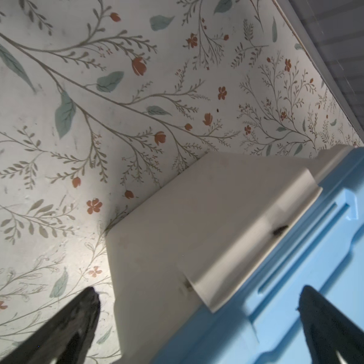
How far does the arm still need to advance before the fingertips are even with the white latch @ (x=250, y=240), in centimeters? About 2.6 centimeters
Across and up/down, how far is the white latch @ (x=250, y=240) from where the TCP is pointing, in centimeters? 3.0 centimeters to the right, then 1.0 centimeters up
